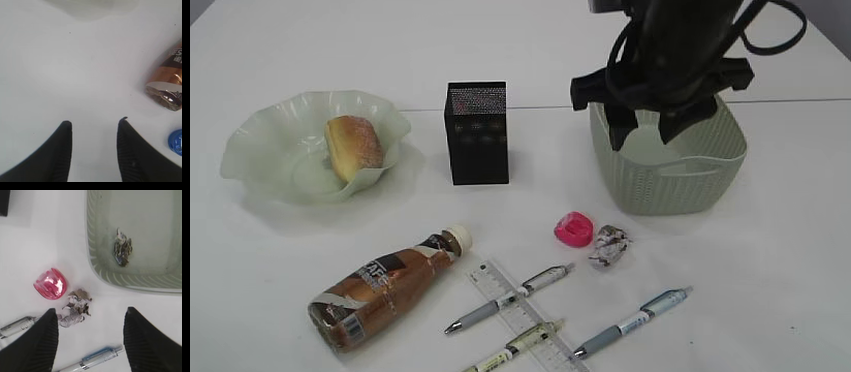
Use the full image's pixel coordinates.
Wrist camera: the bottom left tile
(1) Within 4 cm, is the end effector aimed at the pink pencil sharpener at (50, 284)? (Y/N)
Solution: N
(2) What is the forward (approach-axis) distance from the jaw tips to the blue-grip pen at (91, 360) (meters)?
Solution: 0.086 m
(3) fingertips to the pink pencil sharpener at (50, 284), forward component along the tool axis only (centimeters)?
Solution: 12.4 cm
